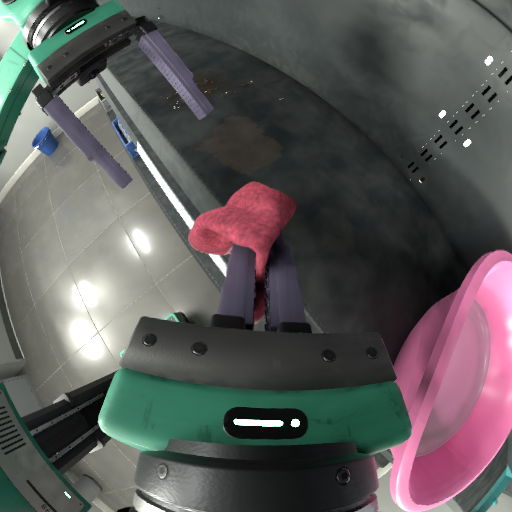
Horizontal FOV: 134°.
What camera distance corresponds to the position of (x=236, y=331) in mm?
62

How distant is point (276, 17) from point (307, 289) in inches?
16.93

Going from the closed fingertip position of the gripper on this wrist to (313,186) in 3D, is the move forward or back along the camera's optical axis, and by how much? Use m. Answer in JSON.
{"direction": "forward", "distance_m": 0.083}

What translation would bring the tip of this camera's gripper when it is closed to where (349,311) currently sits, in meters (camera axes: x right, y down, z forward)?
(0.099, 0.082, 0.053)

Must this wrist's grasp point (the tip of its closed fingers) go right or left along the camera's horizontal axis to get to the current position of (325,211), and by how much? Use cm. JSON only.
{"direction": "right", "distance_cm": 7.7}

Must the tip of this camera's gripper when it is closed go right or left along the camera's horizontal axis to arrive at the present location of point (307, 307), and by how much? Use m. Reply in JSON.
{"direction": "right", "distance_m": 0.050}

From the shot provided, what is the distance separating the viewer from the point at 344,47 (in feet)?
0.60

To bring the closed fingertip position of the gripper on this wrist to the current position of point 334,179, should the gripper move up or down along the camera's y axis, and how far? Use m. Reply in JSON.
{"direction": "up", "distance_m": 0.076}

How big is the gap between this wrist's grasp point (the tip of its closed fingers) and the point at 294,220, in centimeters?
8.4

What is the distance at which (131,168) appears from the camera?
58.29 inches

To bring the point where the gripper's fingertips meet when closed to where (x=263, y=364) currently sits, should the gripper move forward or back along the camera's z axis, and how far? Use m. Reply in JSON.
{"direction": "back", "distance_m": 0.114}

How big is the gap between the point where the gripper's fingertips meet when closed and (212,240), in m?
0.04

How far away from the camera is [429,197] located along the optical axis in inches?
9.75

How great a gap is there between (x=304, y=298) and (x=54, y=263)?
203.8 centimetres

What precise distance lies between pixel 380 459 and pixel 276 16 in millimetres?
2288

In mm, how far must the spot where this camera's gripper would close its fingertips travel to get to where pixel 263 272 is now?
67

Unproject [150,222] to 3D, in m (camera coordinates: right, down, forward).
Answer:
(-0.735, -0.233, 1.390)

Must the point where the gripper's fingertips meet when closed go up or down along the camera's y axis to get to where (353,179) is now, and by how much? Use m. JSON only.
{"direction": "up", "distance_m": 0.080}

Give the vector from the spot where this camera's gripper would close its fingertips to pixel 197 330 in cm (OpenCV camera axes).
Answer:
(-2.1, 4.3, -10.6)

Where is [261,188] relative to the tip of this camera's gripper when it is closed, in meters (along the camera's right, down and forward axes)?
(-0.001, -0.020, -0.039)
